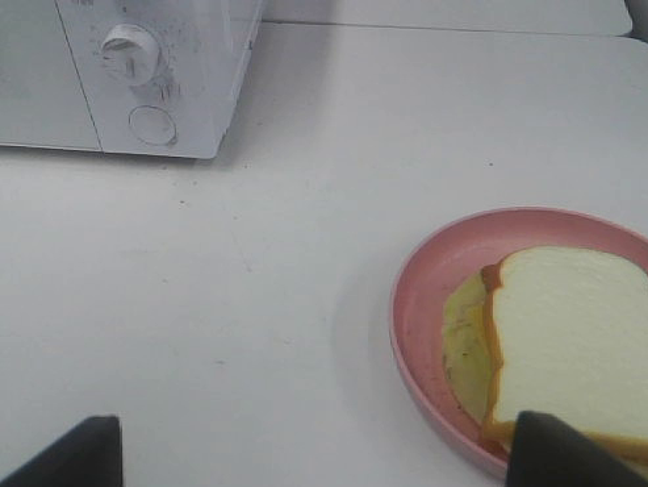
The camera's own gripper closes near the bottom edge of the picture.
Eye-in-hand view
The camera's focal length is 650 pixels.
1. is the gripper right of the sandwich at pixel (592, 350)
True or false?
False.
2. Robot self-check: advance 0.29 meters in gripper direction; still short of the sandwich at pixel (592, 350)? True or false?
False.
